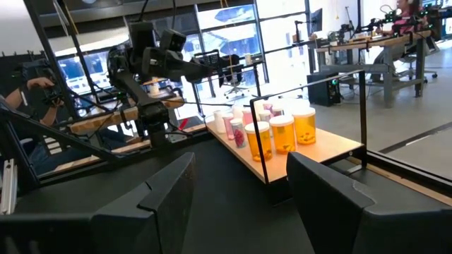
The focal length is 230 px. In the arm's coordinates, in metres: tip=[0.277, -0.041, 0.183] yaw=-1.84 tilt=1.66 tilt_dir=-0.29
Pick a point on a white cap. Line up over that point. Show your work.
White cap: at (280, 121)
Where the gripper would land: below the picture
Offset right in the picture: about 0.080 m
Offset up in the picture: about 0.318 m
Picture right, in the arm's axes = (cos(yaw), sin(yaw)) = (cos(-1.84), sin(-1.84)) = (-0.266, -0.964)
Picture up, in the arm's axes = (-sin(yaw), cos(yaw)) = (0.964, -0.266)
Move = offset right * picture right + offset up * picture up = 0.080 * (-0.266, -0.964) + 0.318 * (0.964, -0.266) = (0.285, -0.162) m
New position = tip + move = (0.277, -0.041) + (0.285, -0.162) = (0.562, -0.203) m
Distance to move = sqrt(0.285^2 + (-0.162)^2) = 0.328 m
Lined up to begin with (within 0.02 m)? 0.328 >= 0.02, so no
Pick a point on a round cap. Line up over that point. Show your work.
Round cap: at (305, 112)
Where the gripper would land: below the picture
Offset right in the picture: about 0.133 m
Offset up in the picture: about 0.332 m
Picture right, in the arm's axes = (cos(yaw), sin(yaw)) = (cos(-1.84), sin(-1.84)) = (-0.266, -0.964)
Picture up, in the arm's axes = (-sin(yaw), cos(yaw)) = (0.964, -0.266)
Move = offset right * picture right + offset up * picture up = 0.133 * (-0.266, -0.964) + 0.332 * (0.964, -0.266) = (0.285, -0.217) m
New position = tip + move = (0.277, -0.041) + (0.285, -0.217) = (0.562, -0.258) m
Distance to move = sqrt(0.285^2 + (-0.217)^2) = 0.358 m
Lined up to begin with (within 0.02 m)? 0.358 >= 0.02, so no
